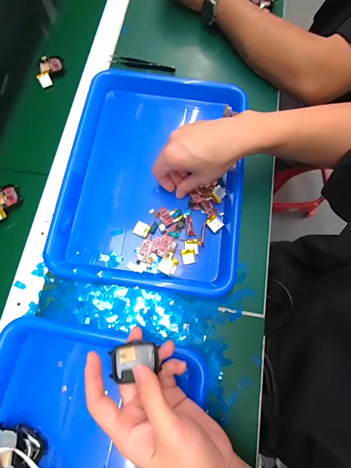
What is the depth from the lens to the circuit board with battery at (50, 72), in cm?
44.7
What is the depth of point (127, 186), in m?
0.364
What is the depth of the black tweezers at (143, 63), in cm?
44.6
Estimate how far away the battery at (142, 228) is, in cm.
36.2
